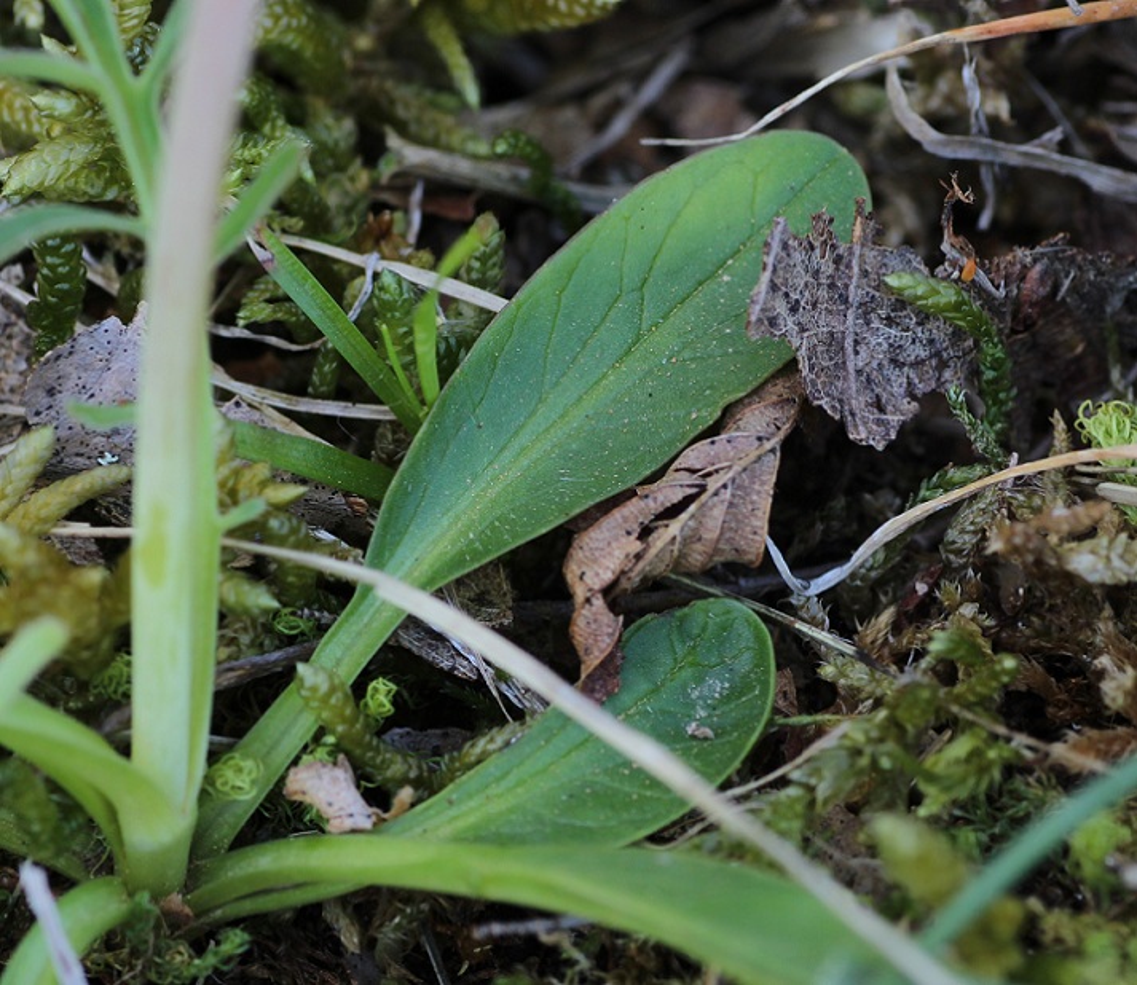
[INFO] range to the dry plant debris at (x=680, y=523) (centimeters): 11.9
[INFO] the large green oval leaf at (x=579, y=388) actual length (centimeters): 6.6
[INFO] the large green oval leaf at (x=579, y=388) measured width (centimeters): 1.5
[INFO] width (the dry plant debris at (x=680, y=523)) (centimeters): 1.0
[INFO] the large green oval leaf at (x=579, y=388) depth value (centimeters): 12.1
